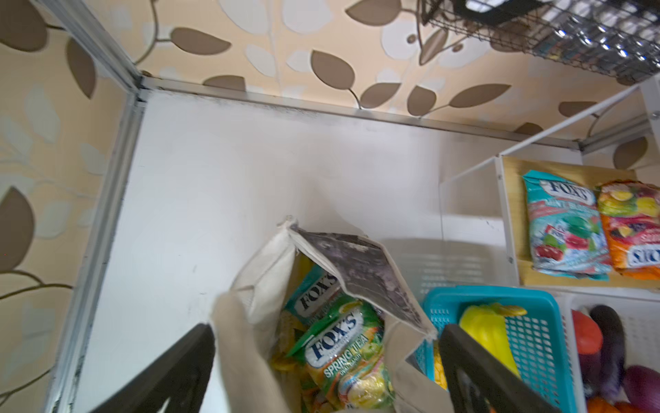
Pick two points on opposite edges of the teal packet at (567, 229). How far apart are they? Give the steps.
Real size ≈ 14.6 cm
Edges: (562, 178), (573, 277)
Size in pixels = sqrt((573 - 562)^2 + (277 - 178)^2) = 100 px
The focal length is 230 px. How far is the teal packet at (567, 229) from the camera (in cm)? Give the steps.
Depth = focal length * real size / size in pixels = 230 * 14.6 / 100 = 33.6 cm
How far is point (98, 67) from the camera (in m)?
0.445
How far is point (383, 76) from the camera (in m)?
0.482
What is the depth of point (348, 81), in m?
0.500
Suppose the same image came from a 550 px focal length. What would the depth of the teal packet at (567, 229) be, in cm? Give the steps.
Depth = focal length * real size / size in pixels = 550 * 14.6 / 100 = 80.3 cm
